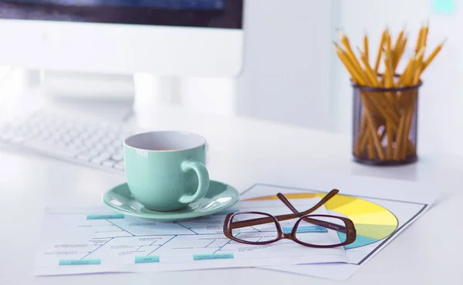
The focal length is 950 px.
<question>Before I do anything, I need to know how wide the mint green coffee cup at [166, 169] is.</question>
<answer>8.9 cm</answer>
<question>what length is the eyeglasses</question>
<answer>13.6 cm</answer>
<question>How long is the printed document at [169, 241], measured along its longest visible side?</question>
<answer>30.3 cm</answer>
